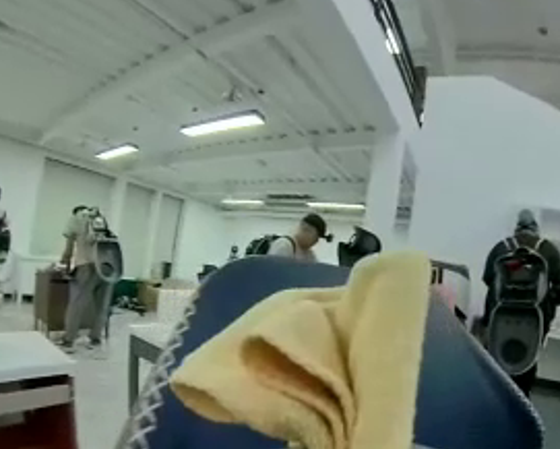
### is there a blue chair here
Yes.

